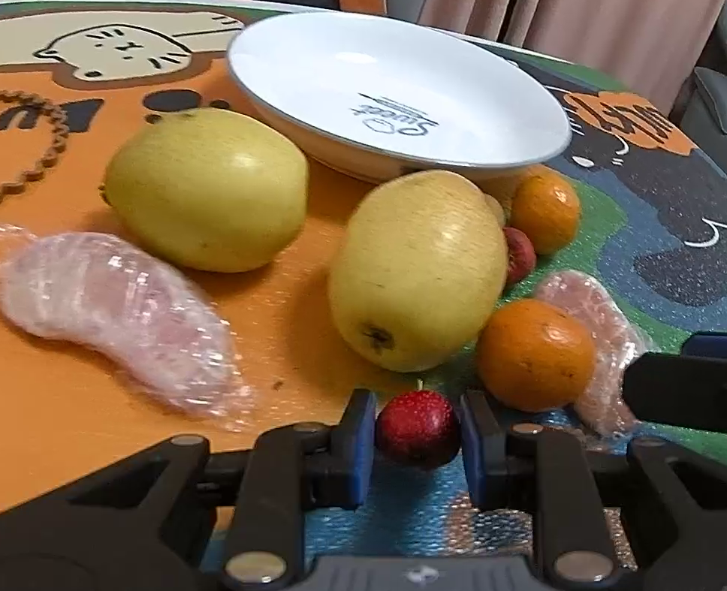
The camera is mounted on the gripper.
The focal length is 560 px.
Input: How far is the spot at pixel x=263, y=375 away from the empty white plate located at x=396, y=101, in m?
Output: It comes to 0.23 m.
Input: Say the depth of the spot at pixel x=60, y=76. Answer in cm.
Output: I'd say 31 cm.
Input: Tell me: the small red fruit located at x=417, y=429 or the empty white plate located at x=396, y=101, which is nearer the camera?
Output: The small red fruit is closer to the camera.
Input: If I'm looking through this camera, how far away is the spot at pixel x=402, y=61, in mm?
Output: Roughly 374 mm.
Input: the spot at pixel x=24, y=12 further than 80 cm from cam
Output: No
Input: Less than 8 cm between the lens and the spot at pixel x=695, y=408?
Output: No
